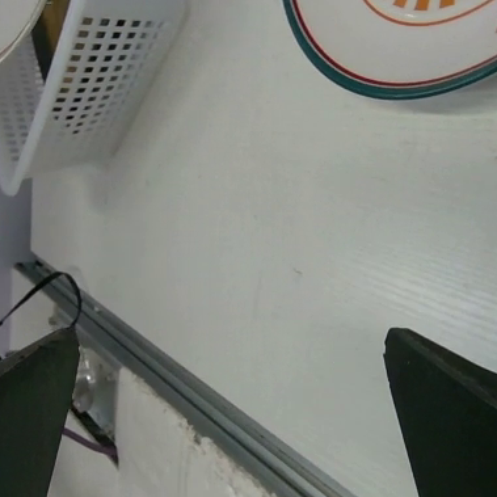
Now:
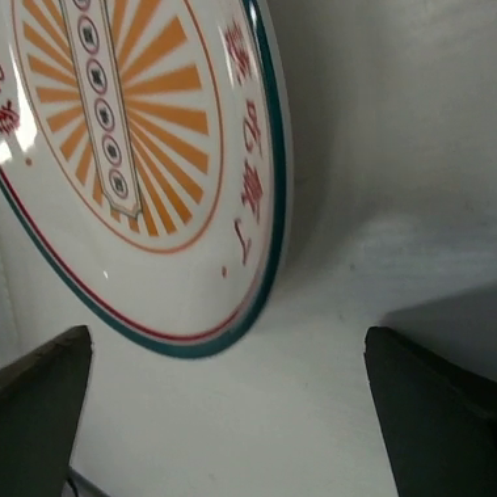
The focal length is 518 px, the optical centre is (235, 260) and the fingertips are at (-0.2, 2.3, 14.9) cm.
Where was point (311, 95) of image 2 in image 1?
out of view
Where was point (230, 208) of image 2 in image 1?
out of view
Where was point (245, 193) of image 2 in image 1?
out of view
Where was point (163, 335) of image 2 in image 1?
[375, 81]
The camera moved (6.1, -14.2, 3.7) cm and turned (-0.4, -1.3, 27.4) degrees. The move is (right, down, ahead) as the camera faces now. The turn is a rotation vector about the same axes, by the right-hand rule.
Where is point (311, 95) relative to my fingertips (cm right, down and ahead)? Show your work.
Match in image 1: out of view, so can't triangulate
Estimated depth ≈ 13.0 cm
Right of the camera = (x − centre x) × depth ÷ focal length = (311 − 235) × 13.0 ÷ 518 = 1.9 cm
Down from the camera = (y − centre y) × depth ÷ focal length = (95 − 260) × 13.0 ÷ 518 = -4.1 cm
Offset = (right, down, depth) − fingertips = (1.9, -4.1, 13.0) − (-0.2, 2.3, 14.9) = (2.1, -6.4, -1.9) cm
Would the fingertips close on that exact spot? no
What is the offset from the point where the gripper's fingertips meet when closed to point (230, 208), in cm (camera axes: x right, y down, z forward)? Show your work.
Match in image 1: out of view, so can't triangulate
Estimated depth ≈ 16.1 cm
Right of the camera = (x − centre x) × depth ÷ focal length = (230 − 235) × 16.1 ÷ 518 = -0.2 cm
Down from the camera = (y − centre y) × depth ÷ focal length = (208 − 260) × 16.1 ÷ 518 = -1.6 cm
Offset = (right, down, depth) − fingertips = (-0.2, -1.6, 16.1) − (-0.2, 2.3, 14.9) = (0.0, -3.9, 1.2) cm
Would the fingertips close on that exact spot? no
